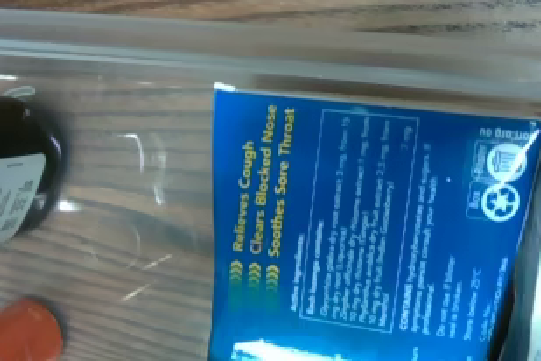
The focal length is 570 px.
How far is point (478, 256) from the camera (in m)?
0.135
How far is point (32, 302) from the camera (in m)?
0.211
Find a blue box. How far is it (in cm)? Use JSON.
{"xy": [373, 195], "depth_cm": 13.9}
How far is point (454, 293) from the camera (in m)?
0.137
